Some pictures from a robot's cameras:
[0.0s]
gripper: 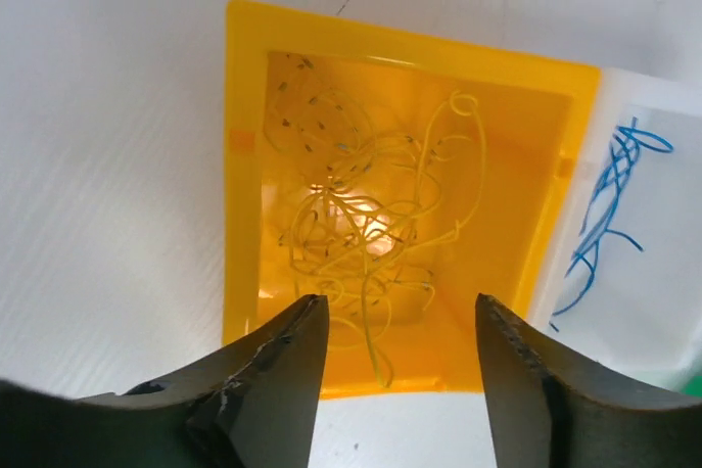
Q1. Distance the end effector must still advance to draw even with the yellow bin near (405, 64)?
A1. 0.041 m

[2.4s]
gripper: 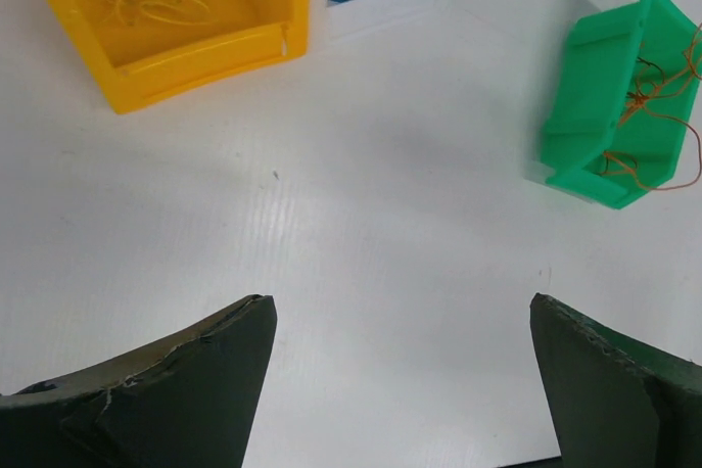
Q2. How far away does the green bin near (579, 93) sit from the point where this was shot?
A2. 0.415 m

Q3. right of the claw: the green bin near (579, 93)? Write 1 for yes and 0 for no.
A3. 1

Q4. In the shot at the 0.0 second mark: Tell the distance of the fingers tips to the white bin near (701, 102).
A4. 0.137 m

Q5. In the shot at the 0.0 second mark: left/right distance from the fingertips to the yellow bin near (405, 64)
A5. right: 0.001 m

